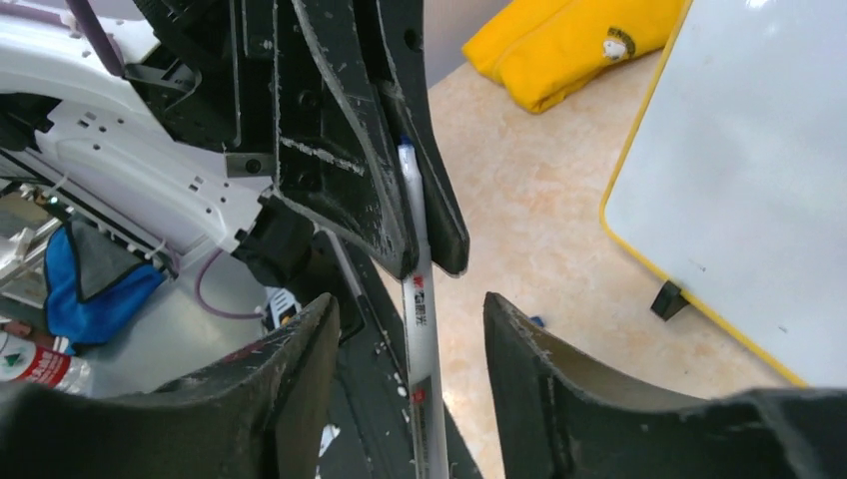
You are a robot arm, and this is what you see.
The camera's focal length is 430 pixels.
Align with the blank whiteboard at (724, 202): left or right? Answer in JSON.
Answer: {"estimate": "right"}
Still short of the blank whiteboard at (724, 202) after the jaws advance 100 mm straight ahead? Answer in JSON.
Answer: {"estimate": true}
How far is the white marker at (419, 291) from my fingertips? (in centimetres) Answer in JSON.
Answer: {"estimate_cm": 2.4}
